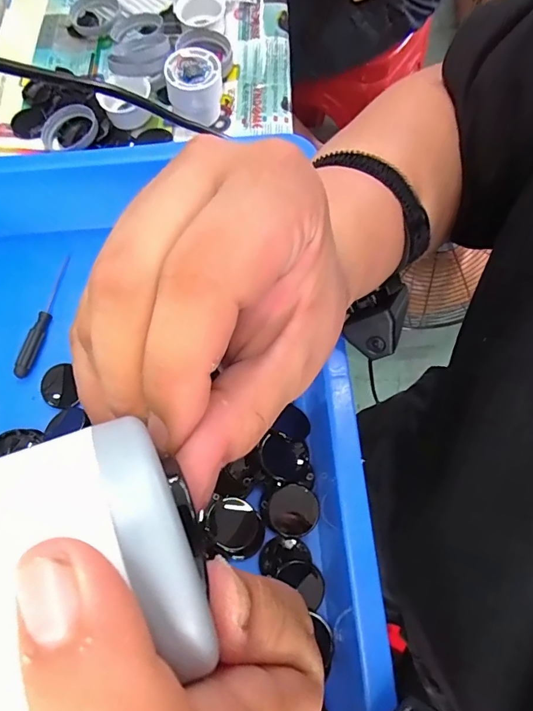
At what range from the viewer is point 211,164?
0.423 ft

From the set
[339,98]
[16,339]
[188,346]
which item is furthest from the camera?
[339,98]

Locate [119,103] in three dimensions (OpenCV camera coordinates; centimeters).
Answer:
(-15.1, -25.5, 45.9)

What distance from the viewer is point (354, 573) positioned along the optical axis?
0.262m

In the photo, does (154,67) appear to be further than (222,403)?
Yes

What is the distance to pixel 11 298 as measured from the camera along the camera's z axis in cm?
39.7

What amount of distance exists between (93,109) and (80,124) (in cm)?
2.0

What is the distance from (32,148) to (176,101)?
161 mm

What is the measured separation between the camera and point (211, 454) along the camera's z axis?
0.109 metres

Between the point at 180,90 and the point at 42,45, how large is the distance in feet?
0.763

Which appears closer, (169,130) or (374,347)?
(374,347)

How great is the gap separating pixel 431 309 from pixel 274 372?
0.998 m

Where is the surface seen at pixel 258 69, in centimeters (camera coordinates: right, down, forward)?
(-0.9, -30.9, 50.0)

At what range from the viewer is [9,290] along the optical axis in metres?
0.400

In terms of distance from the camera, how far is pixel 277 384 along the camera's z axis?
133 mm

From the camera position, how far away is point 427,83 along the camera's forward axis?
0.333 meters

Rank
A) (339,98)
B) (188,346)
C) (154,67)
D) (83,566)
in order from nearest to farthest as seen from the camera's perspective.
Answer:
(83,566)
(188,346)
(154,67)
(339,98)

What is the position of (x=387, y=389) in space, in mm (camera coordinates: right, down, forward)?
(306, 91, 1152)

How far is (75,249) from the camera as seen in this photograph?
0.414 meters

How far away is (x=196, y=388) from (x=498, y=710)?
0.315m

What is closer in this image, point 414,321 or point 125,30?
point 125,30

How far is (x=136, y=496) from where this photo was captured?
7.8cm

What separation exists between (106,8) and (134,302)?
61.0 cm
